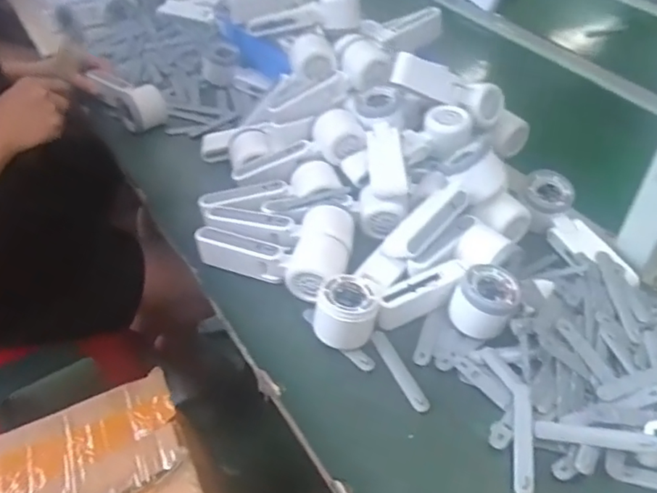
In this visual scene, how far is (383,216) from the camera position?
650 mm

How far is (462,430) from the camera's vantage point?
49.8cm

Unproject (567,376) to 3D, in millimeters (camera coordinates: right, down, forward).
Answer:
(210, 115, 508)

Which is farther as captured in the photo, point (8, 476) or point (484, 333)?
point (8, 476)

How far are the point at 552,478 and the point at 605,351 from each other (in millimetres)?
129

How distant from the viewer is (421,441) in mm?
497

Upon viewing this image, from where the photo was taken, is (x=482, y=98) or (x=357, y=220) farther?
(x=482, y=98)

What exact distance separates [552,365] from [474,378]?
2.72 inches

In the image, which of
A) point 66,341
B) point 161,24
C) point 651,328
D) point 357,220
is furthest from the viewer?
point 161,24

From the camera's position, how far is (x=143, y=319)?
111.3cm

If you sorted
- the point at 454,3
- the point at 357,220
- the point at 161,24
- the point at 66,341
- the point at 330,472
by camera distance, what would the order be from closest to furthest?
the point at 330,472, the point at 357,220, the point at 66,341, the point at 161,24, the point at 454,3

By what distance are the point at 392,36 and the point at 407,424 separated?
21.10 inches

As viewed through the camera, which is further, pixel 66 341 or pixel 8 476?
pixel 66 341

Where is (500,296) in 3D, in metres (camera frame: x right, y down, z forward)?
(0.160, 0.046, 0.537)

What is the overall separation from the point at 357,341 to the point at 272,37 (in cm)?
53.3

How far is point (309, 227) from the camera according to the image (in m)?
0.616

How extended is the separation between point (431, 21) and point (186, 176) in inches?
16.31

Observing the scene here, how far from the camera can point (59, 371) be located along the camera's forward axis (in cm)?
90.6

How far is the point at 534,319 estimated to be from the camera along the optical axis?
0.538 m

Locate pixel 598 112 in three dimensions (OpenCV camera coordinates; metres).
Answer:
(0.686, -0.342, 1.468)

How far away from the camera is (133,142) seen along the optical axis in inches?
34.87

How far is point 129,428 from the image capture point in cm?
71.5

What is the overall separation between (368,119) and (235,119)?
227mm
